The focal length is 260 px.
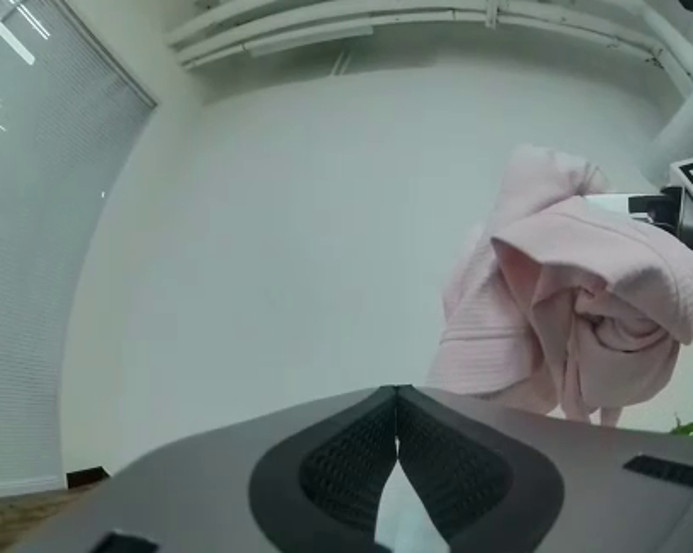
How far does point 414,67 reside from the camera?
44.62 inches

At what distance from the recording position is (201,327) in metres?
1.054

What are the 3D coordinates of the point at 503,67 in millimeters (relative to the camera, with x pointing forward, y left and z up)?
(970, -808, 1146)

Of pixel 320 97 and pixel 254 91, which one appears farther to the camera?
pixel 254 91

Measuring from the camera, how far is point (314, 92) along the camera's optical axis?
128.8 centimetres

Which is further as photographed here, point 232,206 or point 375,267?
point 232,206

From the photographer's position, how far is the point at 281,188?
3.701 ft

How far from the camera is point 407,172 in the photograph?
0.955 m

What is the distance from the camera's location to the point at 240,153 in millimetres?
1301

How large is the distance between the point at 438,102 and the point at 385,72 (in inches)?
16.66

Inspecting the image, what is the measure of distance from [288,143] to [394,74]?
2.302 feet

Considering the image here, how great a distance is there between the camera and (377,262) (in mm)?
894

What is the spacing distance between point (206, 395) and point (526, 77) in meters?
2.134

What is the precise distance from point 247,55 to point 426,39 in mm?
1468

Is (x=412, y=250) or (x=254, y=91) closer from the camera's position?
(x=412, y=250)

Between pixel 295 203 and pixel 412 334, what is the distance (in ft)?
2.356

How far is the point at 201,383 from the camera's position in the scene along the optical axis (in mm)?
986

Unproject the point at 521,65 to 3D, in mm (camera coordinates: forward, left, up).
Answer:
(939, -920, 1173)

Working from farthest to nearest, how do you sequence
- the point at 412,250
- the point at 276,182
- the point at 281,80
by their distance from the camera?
the point at 281,80, the point at 276,182, the point at 412,250

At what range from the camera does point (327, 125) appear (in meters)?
1.167

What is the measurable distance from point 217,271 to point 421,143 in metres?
1.046

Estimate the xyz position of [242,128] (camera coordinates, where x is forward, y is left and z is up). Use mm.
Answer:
(1377, 645, 866)

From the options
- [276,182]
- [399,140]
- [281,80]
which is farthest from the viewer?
[281,80]
